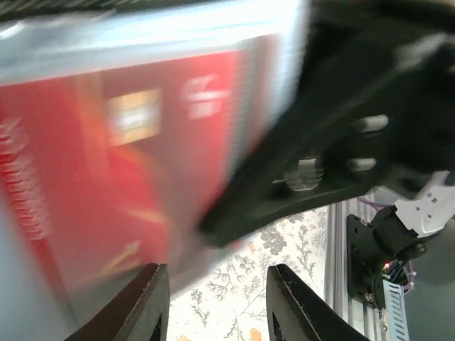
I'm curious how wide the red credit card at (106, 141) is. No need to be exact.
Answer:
approximately 6 centimeters
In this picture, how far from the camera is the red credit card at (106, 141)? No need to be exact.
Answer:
approximately 6 centimeters
